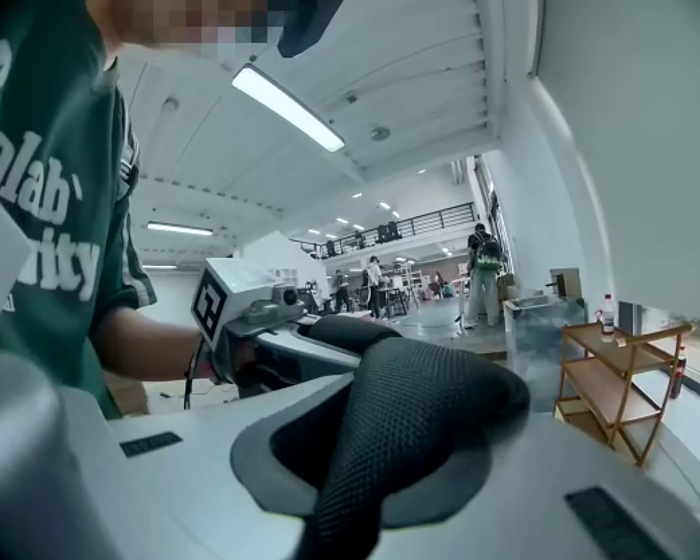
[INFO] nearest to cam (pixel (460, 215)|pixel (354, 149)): Pixel (354, 149)
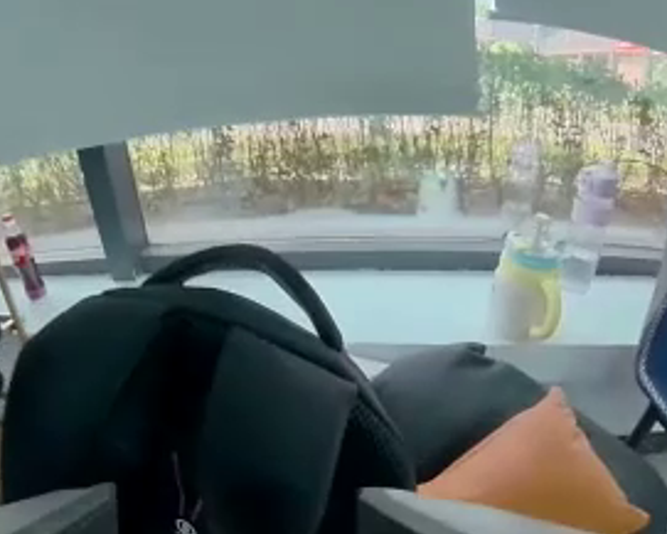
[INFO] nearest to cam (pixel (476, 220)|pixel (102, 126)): Pixel (102, 126)
